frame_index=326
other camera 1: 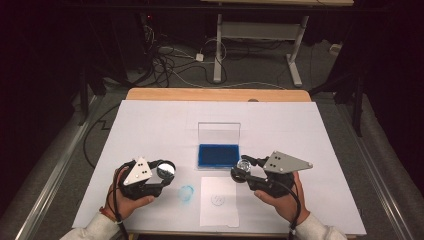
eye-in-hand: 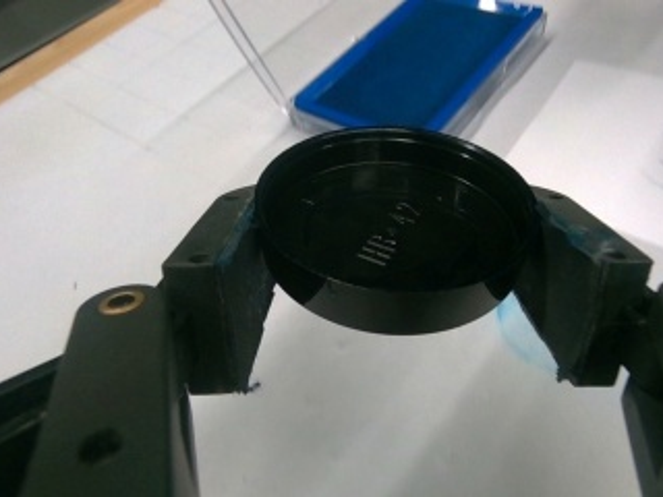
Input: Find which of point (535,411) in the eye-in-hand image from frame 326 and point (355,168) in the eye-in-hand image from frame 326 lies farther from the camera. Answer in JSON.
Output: {"result": "point (535,411) in the eye-in-hand image from frame 326"}
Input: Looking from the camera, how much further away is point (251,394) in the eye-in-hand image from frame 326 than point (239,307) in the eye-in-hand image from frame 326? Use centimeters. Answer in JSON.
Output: {"result_cm": 9.2}
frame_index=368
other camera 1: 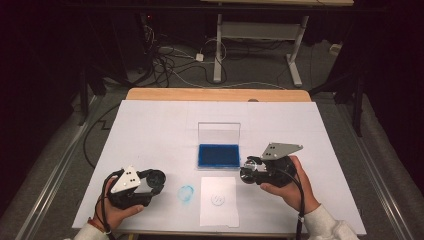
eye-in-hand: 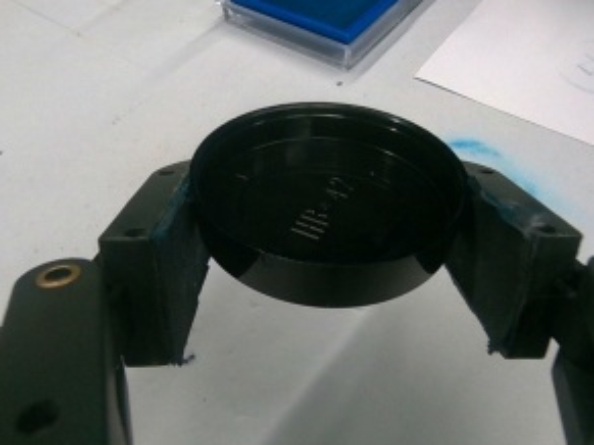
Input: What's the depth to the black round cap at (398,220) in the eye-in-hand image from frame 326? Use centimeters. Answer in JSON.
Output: {"result_cm": 9.9}
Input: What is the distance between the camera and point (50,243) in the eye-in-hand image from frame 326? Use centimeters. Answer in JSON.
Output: {"result_cm": 24.6}
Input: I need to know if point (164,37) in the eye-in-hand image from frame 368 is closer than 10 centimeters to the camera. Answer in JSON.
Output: {"result": false}
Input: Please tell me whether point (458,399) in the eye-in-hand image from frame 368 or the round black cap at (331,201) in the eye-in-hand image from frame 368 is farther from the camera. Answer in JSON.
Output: {"result": "point (458,399) in the eye-in-hand image from frame 368"}
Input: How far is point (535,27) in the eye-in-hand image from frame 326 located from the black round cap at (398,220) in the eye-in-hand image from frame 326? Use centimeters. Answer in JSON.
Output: {"result_cm": 21.9}
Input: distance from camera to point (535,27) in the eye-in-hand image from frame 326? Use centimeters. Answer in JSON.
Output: {"result_cm": 24.9}
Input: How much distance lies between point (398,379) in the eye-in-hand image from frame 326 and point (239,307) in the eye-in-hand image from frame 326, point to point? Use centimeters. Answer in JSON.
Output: {"result_cm": 9.9}
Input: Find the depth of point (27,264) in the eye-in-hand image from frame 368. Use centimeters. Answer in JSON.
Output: {"result_cm": 17.5}
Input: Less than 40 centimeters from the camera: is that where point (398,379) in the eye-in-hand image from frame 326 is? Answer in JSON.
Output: {"result": true}
